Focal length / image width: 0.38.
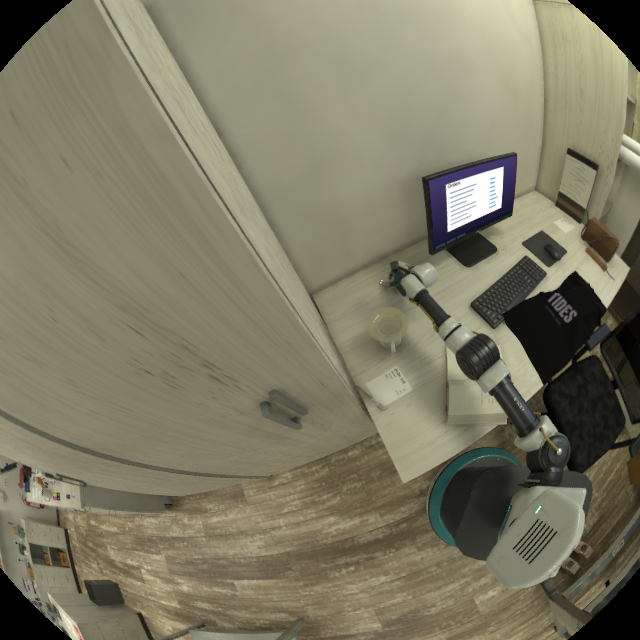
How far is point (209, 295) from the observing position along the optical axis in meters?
0.248

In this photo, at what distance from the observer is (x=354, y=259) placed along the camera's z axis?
1.014 meters

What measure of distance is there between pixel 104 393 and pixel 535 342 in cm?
118.5

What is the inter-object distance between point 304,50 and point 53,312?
0.800 meters

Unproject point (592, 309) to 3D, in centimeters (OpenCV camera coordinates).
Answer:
(107.2, -4.1, 52.1)

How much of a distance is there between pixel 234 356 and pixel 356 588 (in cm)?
161.5

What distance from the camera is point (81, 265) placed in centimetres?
15.4

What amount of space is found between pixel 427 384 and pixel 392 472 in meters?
0.822

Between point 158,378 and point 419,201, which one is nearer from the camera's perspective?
point 158,378

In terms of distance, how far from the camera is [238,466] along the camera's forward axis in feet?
2.885

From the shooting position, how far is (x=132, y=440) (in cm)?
43.7

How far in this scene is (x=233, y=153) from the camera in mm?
551

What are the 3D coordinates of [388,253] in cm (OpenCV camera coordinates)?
(31.2, -30.3, 105.4)

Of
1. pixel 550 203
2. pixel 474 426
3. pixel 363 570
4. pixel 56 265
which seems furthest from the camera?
pixel 550 203

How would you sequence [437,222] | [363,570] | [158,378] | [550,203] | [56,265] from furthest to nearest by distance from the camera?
[550,203], [363,570], [437,222], [158,378], [56,265]

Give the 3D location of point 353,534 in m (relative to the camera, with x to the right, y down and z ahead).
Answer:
(0.194, 1.240, 1.015)

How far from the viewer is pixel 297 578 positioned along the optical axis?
2.938 ft

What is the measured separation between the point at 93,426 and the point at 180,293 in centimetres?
46.5

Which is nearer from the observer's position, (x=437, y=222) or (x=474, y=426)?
(x=474, y=426)

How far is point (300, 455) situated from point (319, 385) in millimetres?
742

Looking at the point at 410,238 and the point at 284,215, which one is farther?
the point at 410,238

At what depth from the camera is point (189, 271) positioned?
0.715 feet

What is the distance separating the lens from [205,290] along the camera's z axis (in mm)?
242
